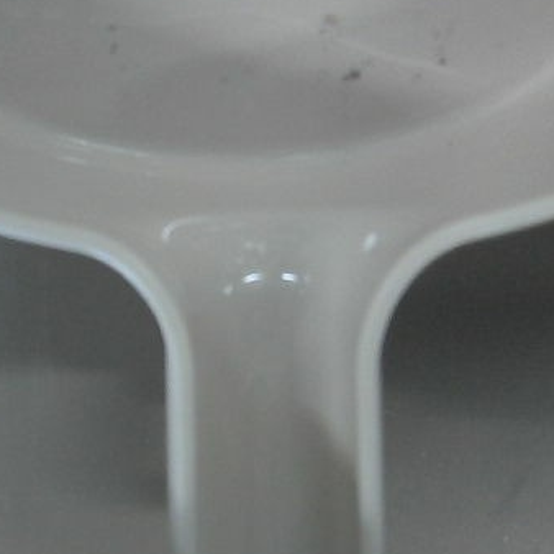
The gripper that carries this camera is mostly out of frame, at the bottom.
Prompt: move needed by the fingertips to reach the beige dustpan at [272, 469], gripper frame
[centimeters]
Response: 0.3 cm to the right, 1.9 cm up and 0.3 cm back

